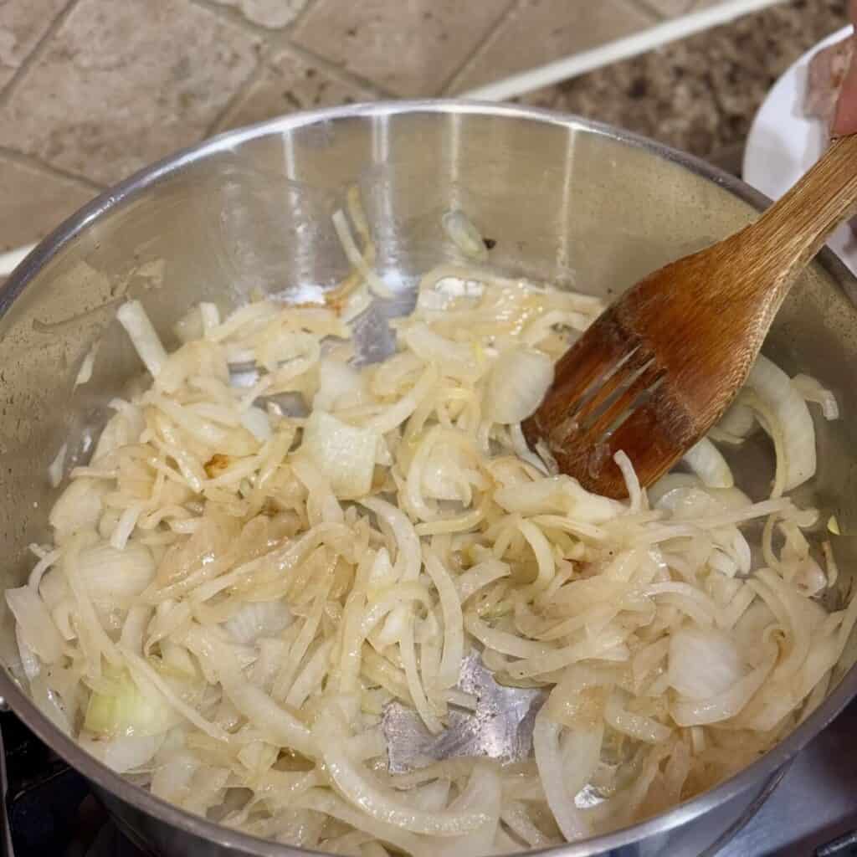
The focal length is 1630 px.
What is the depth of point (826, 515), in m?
0.52
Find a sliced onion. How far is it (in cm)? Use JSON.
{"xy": [381, 796], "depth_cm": 45.8}
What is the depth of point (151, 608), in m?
0.50
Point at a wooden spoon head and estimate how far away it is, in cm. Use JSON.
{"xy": [651, 372], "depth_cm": 51.9}
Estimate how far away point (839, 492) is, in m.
0.52
